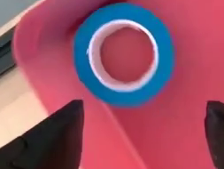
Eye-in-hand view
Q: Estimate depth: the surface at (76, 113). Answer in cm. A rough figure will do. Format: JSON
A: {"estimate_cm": 9}
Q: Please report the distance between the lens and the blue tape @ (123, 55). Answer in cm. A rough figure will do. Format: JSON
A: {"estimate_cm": 19}
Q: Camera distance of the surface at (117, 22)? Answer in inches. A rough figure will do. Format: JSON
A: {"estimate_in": 6}
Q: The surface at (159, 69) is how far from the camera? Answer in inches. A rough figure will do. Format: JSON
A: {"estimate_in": 6}
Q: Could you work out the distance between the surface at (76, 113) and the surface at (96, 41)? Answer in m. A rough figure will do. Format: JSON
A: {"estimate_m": 0.08}
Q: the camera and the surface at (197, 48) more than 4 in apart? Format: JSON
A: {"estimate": true}
